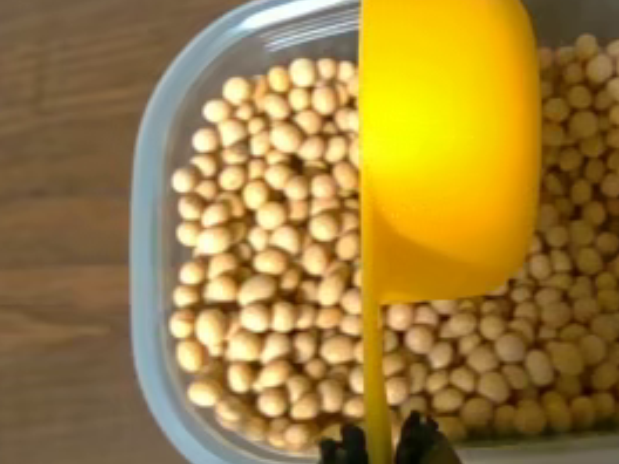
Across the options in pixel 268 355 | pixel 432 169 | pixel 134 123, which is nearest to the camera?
pixel 432 169

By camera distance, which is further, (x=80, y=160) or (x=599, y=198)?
(x=80, y=160)

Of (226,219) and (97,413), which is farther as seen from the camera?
(97,413)

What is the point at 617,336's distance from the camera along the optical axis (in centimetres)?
16.8

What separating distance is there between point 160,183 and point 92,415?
0.107 m

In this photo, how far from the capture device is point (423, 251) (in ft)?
0.399

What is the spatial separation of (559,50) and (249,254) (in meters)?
0.089

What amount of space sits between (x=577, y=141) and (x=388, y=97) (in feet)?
0.290

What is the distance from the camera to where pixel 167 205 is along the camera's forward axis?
0.177 meters

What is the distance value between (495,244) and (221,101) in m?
0.088

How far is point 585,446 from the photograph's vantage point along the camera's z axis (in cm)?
14.0

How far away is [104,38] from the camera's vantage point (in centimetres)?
28.8

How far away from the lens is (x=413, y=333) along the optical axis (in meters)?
0.174

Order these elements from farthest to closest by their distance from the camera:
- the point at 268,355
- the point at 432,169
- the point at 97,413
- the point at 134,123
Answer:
the point at 134,123, the point at 97,413, the point at 268,355, the point at 432,169

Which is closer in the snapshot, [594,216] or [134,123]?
[594,216]

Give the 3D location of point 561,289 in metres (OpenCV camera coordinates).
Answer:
(0.060, 0.014, 0.176)

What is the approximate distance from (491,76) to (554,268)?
0.253ft

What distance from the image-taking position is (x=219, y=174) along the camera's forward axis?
18.3cm

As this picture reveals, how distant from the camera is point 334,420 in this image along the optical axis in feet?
0.529

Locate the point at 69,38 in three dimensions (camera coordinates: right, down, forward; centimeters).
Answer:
(-9.0, -7.3, 29.3)

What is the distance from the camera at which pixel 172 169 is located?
17.9cm

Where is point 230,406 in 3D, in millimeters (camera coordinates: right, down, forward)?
(-16, 37, 161)

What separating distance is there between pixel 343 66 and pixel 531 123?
0.077m
